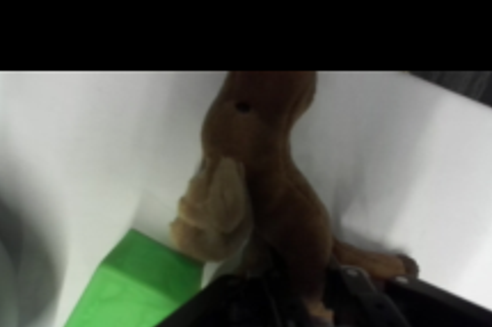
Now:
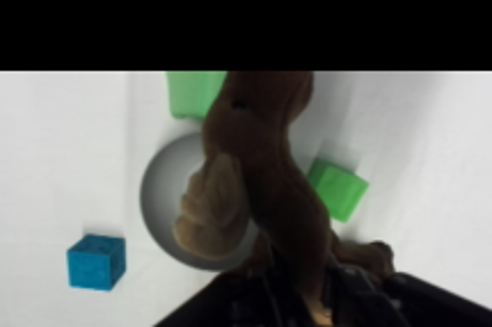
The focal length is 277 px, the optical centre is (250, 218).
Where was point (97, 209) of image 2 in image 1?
out of view
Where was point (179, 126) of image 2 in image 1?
out of view
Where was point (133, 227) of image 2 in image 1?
out of view
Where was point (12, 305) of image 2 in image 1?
out of view
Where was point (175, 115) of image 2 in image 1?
out of view
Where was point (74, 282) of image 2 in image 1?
out of view
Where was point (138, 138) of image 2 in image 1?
out of view
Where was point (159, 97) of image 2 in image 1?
out of view
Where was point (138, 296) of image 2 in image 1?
out of view
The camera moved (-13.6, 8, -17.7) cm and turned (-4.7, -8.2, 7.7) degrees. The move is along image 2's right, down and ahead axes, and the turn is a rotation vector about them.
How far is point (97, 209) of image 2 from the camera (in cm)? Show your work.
Match in image 1: out of view, so can't triangulate
Depth by eye ~ 38.5 cm
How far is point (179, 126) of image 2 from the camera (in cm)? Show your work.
Match in image 1: out of view, so can't triangulate
Depth by eye ~ 34.7 cm
